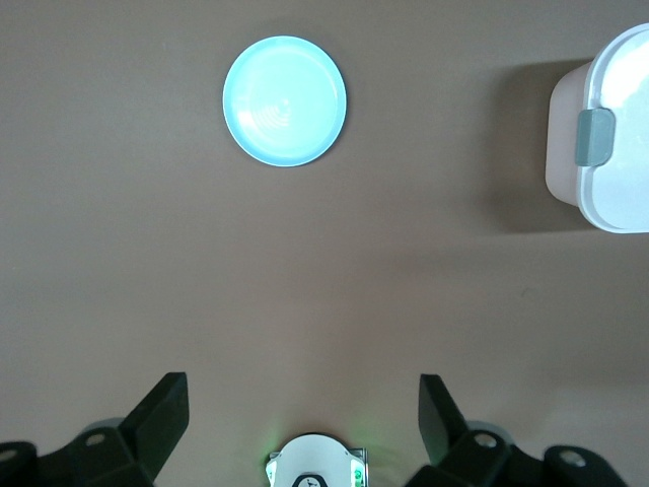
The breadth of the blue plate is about 0.184m.
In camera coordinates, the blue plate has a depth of 0.589m.
